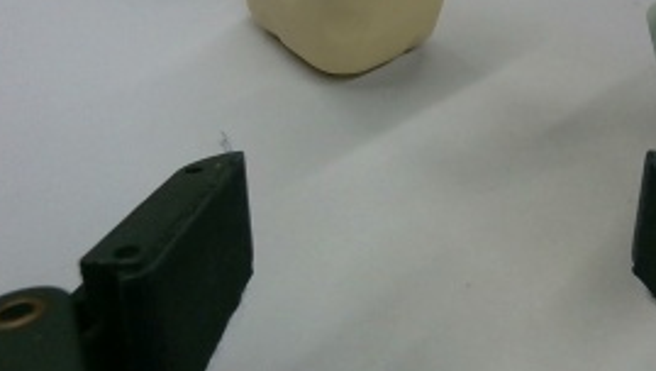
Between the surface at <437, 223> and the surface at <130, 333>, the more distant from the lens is the surface at <437, 223>.
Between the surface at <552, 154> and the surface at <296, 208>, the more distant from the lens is the surface at <552, 154>.
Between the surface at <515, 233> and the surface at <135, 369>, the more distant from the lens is the surface at <515, 233>.
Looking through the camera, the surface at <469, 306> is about 190 mm away.
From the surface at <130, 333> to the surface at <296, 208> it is 142 mm.
